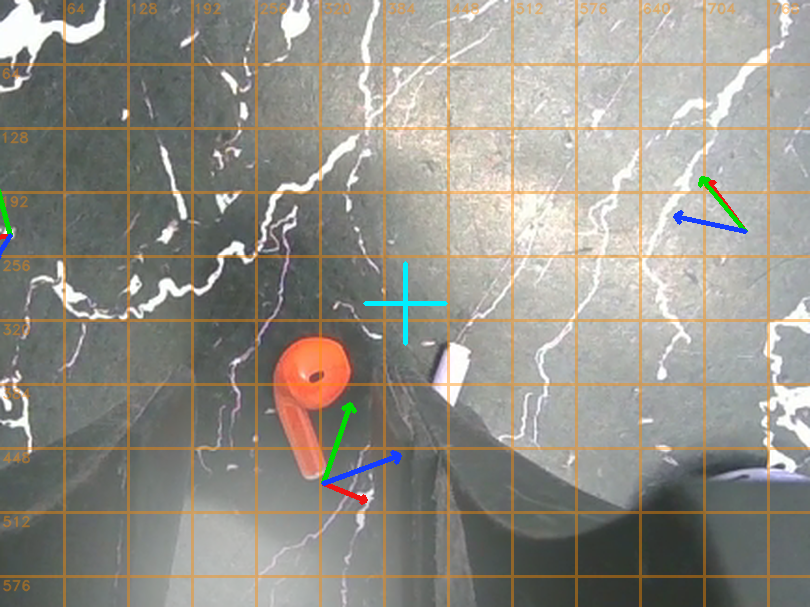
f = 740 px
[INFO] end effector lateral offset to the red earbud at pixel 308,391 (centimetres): right 0.5
